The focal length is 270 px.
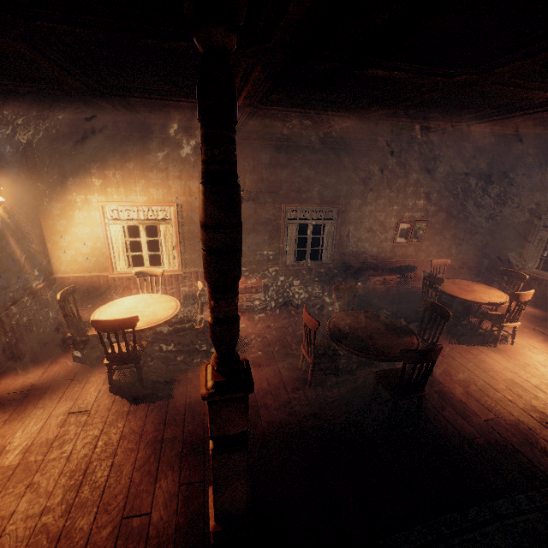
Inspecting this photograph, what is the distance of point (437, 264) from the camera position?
279 inches

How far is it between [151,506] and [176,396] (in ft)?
4.67

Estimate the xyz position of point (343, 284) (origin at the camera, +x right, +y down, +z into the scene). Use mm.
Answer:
(1314, 202, 5160)

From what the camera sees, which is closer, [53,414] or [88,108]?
[53,414]

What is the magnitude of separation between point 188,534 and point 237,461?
1013 millimetres

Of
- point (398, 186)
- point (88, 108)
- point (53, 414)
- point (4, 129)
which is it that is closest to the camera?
point (53, 414)

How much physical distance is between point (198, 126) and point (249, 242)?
2.71m

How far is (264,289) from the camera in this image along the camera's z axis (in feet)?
24.0

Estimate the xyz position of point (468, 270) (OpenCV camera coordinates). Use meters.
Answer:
(6.22, -0.12, 8.74)

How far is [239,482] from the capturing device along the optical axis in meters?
2.28

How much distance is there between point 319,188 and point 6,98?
18.6 feet

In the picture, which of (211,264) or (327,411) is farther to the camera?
(327,411)

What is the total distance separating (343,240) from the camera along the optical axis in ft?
24.3

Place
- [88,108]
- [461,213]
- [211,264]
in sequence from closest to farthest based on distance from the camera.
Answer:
1. [211,264]
2. [88,108]
3. [461,213]

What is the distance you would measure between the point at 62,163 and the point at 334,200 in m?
5.94

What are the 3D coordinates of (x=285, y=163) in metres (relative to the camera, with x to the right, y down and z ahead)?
(0.27, -2.58, 6.39)

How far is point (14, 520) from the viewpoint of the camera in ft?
8.32

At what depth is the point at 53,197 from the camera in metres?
5.56

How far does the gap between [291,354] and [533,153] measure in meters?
8.30

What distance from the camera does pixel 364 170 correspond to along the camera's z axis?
6891mm

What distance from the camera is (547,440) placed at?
3512mm

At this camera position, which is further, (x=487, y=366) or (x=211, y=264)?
(x=487, y=366)

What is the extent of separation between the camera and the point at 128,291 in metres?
6.50
